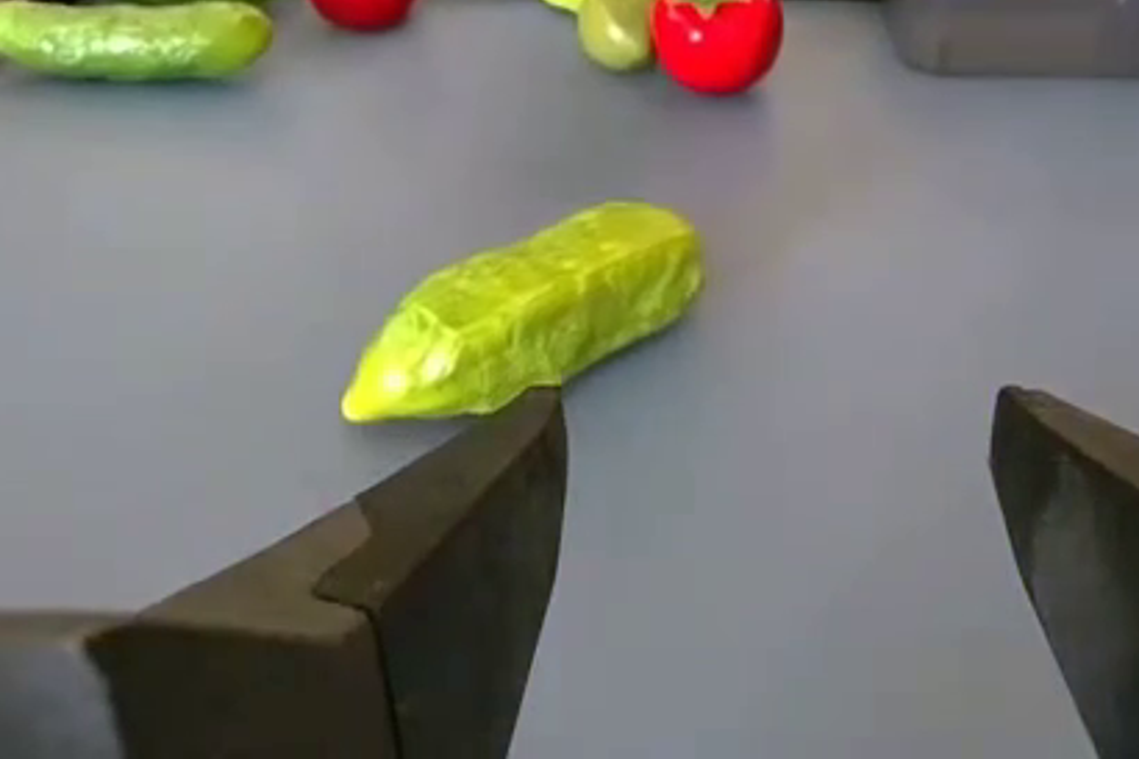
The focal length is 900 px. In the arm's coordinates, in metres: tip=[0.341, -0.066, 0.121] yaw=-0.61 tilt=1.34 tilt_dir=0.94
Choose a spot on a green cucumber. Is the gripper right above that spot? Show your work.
Green cucumber: pixel (545, 309)
Spot straight below the gripper: below the picture
Gap right in the picture ~ -0.055 m
Gap up in the picture ~ 0.147 m
Picture right, in the arm's axes = (cos(yaw), sin(yaw)) = (cos(-0.61), sin(-0.61)) = (0.820, -0.573)
Picture up, in the arm's axes = (-sin(yaw), cos(yaw)) = (0.573, 0.820)
Move = gap right * picture right + gap up * picture up = -0.055 * (0.820, -0.573) + 0.147 * (0.573, 0.820) = (0.039, 0.152) m
Goal = tip + move = (0.341, -0.066) + (0.039, 0.152) = (0.380, 0.086) m
Length of the move = sqrt(0.039**2 + 0.152**2) = 0.157 m
Lined up (within 0.02 m)? 0.157 >= 0.02, so no
